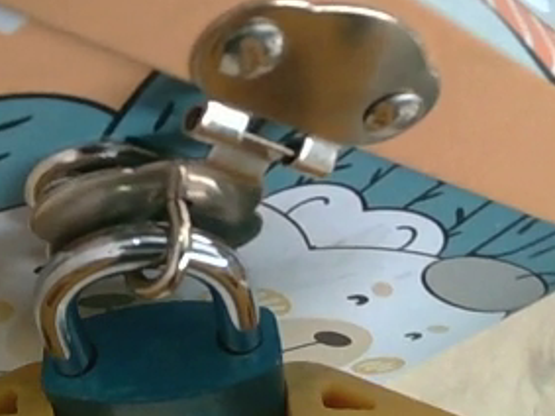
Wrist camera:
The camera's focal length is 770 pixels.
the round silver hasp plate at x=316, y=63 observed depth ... 6 centimeters
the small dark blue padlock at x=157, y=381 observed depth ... 8 centimeters
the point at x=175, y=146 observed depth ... 7 centimeters
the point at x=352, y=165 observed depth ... 8 centimeters
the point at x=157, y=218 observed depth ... 7 centimeters
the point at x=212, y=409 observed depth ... 8 centimeters
